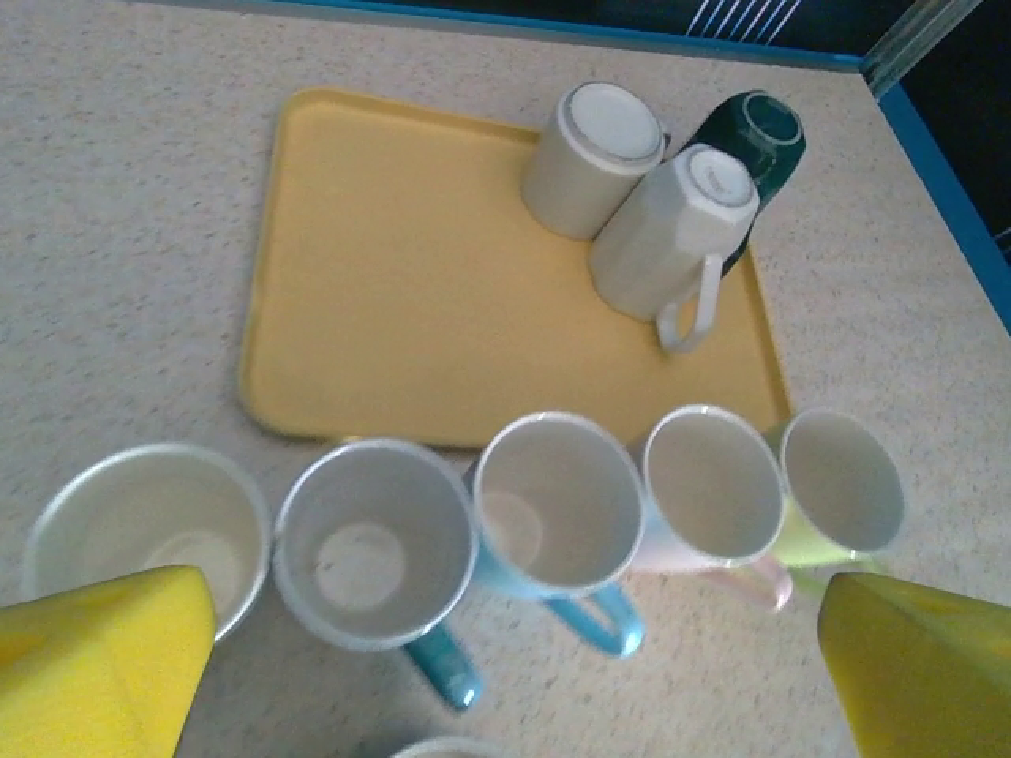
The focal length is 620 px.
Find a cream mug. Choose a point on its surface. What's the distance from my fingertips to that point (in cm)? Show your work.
Where the fingertips would meet: at (513, 604), depth ≈ 9.3 cm
Cream mug: at (591, 158), depth ≈ 40.4 cm
Forward = object depth - fingertip depth = 40.4 - 9.3 = 31.1 cm
Right of the fingertips ≈ 5.5 cm
Down from the fingertips ≈ -17.9 cm
Total distance = sqrt(forward^2 + right^2 + down^2) = sqrt(31.1^2 + 5.5^2 + (-17.9)^2) = 36.3 cm
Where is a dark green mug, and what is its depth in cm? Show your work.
Location: (762, 135)
Opposite edges: (716, 107), (790, 174)
Size in pixels = sqrt((790 - 716)^2 + (174 - 107)^2) = 100 px
True size ≈ 7.0 cm
Distance from the camera = focal length * true size / size in pixels = 620 * 7.0 / 100 = 43.4 cm
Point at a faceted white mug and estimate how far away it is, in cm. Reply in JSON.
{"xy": [672, 237], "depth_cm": 38.5}
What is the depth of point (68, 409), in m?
0.326
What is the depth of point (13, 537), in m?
0.296
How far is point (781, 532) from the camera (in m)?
0.327
